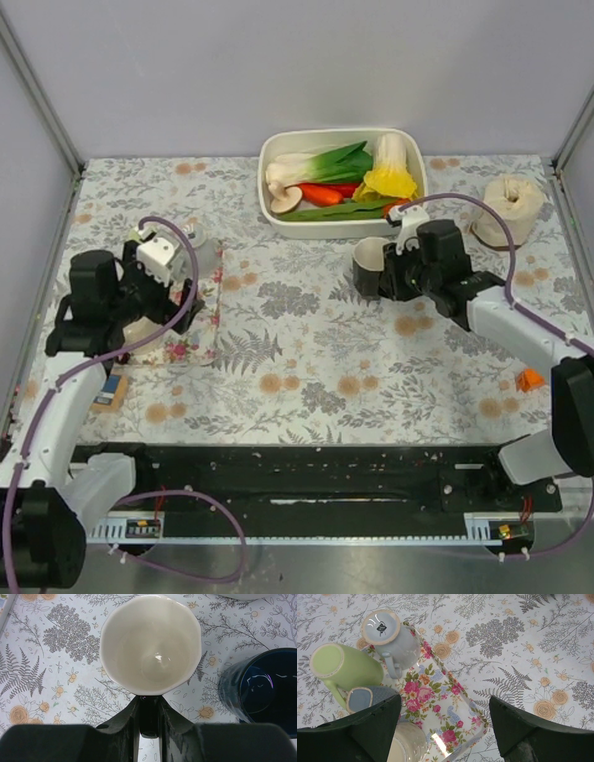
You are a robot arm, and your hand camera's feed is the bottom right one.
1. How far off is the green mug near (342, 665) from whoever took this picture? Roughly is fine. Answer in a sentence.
The camera is 23 centimetres from the green mug near (342, 665).
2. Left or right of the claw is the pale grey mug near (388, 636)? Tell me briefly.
My answer: left.
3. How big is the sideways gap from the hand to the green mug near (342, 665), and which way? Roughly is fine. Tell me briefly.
Best guess: 16 centimetres left.
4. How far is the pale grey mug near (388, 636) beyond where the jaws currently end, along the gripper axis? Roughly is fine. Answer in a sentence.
I'd say 13 centimetres.
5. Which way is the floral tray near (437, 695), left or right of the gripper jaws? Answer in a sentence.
Pretty sure it's left.
